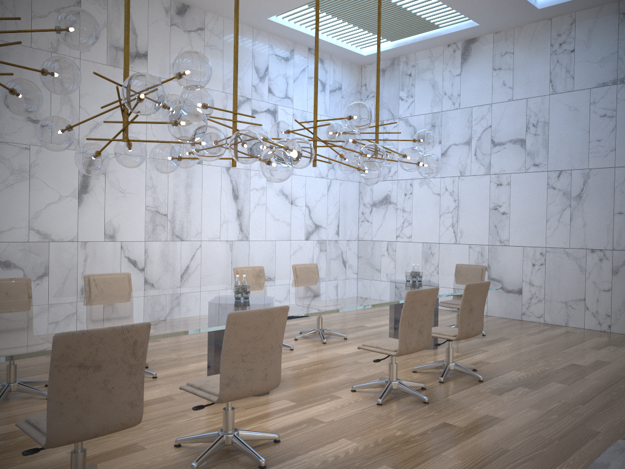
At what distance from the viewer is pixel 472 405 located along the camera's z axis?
4.66 meters

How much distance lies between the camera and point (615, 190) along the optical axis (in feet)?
26.8

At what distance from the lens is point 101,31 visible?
7598mm

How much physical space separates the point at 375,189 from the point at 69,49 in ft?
20.8

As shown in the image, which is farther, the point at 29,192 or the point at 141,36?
the point at 141,36

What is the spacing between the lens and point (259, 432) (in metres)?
3.75

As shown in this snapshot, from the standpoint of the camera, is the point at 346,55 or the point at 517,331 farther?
the point at 346,55

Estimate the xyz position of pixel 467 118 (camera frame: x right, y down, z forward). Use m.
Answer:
(2.84, -2.12, 9.89)

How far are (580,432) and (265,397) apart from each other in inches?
100

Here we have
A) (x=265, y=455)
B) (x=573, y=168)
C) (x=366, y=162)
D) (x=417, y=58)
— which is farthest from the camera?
(x=417, y=58)

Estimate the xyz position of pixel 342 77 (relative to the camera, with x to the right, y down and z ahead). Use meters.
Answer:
(0.63, -3.26, 11.23)

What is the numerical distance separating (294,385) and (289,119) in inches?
244

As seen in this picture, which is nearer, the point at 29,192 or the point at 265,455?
the point at 265,455

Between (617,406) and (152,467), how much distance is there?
3.90m

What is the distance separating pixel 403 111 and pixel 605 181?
13.4 ft

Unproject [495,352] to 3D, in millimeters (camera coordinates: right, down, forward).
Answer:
(2275, 1462, 6735)

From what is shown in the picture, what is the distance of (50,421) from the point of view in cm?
257

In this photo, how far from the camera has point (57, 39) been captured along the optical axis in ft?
23.6

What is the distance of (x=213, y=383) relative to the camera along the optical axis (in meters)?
3.60

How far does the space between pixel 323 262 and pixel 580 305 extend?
4710 millimetres

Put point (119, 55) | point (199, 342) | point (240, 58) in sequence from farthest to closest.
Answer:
point (240, 58), point (119, 55), point (199, 342)

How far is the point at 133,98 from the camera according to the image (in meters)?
3.53

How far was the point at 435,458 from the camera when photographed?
3572 mm
